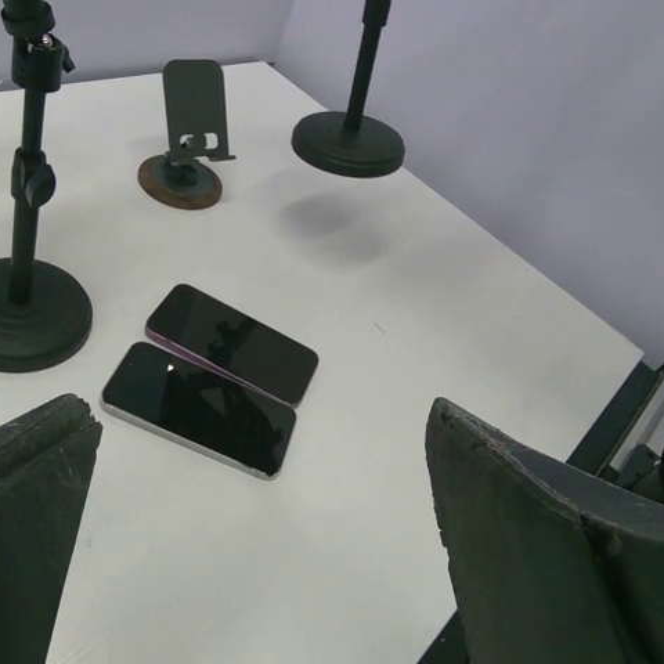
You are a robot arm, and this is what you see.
From the tips of the fingers, how far is it to the phone @ (x=172, y=397)?
Options: 153 millimetres | 73 millimetres | 687 millimetres | 325 millimetres
325 millimetres

